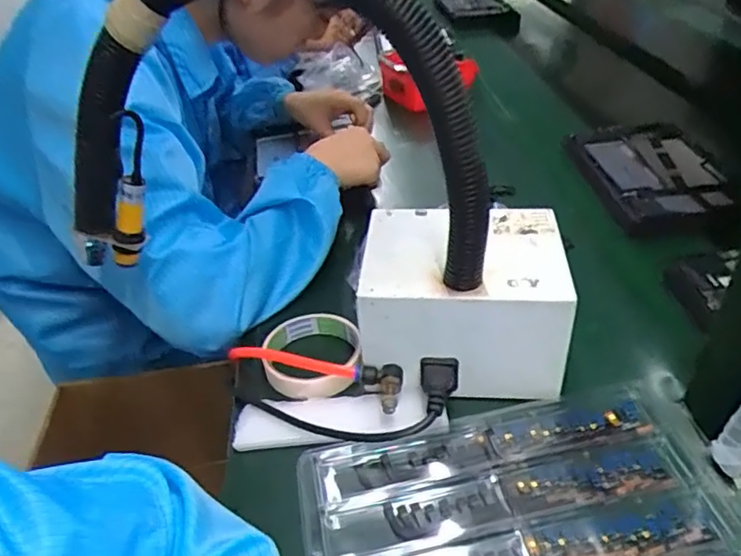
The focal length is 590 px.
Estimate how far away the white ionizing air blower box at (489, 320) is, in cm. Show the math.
Endpoints: (356, 303), (577, 303)
True size ≈ 18.2 cm
Apparent size = 577 − 356 = 221 px
Distance = focal length × true size / apparent size = 590 × 18.2 / 221 = 48.6 cm
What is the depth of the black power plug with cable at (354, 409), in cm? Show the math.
Endpoints: (232, 443), (457, 387)
True size ≈ 17.6 cm
Apparent size = √((457 − 232)² + (443 − 387)²) = 232 px
Distance = focal length × true size / apparent size = 590 × 17.6 / 232 = 44.8 cm
